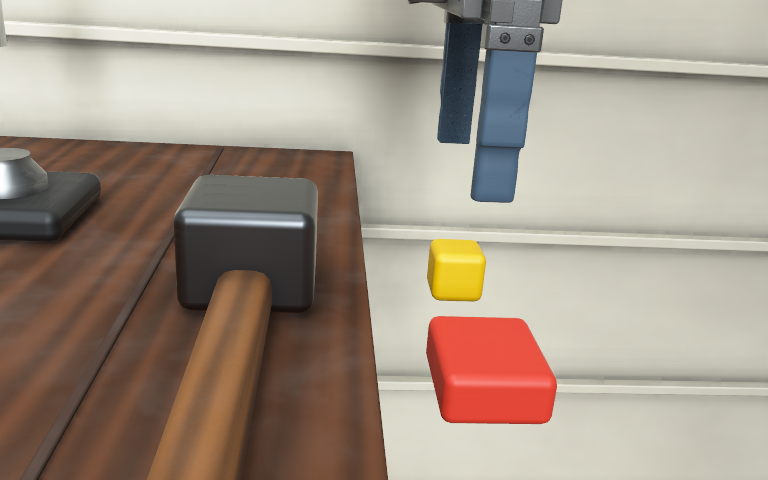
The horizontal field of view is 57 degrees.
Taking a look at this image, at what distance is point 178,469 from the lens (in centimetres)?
23.2

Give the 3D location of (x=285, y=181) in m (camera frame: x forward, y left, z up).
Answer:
(0.425, 0.059, 0.035)

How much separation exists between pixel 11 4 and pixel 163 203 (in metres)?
0.286

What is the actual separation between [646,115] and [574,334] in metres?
0.265

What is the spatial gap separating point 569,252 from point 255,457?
58.6 cm

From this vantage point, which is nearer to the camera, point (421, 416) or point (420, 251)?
point (420, 251)

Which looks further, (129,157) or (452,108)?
(129,157)

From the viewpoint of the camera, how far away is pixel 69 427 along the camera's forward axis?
292 mm

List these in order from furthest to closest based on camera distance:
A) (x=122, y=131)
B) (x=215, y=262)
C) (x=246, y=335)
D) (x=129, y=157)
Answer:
(x=122, y=131) → (x=129, y=157) → (x=215, y=262) → (x=246, y=335)

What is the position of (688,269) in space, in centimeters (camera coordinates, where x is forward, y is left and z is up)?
(82.0, -35.2, -3.4)

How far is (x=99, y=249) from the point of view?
18.22 inches

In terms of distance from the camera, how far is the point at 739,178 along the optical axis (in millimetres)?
782

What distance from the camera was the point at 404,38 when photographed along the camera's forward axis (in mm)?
703

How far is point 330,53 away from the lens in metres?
0.686

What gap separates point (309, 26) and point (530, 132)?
252 mm

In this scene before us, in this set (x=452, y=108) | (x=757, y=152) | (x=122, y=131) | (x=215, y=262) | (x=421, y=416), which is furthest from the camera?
(x=421, y=416)

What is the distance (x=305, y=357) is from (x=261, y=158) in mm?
373

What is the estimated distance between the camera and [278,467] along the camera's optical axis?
0.910 feet

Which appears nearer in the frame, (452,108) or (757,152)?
(452,108)

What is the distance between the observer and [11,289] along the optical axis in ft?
1.321

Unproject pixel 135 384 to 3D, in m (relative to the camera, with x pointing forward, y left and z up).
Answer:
(0.324, 0.113, -0.066)

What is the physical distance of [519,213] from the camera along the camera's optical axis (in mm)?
780

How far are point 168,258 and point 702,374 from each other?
69.4 centimetres
